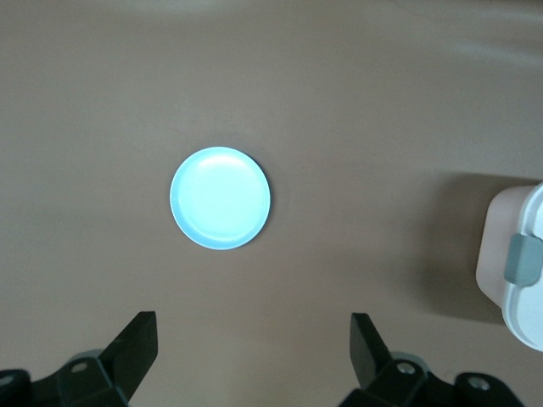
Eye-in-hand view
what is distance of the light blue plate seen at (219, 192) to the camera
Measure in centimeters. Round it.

Estimated at 60 cm.

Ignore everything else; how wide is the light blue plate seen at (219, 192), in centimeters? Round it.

Close to 19 cm.

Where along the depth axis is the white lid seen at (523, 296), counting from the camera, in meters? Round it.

0.42 m.

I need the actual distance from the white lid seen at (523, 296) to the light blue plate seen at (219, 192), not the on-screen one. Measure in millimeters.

It's about 482 mm.

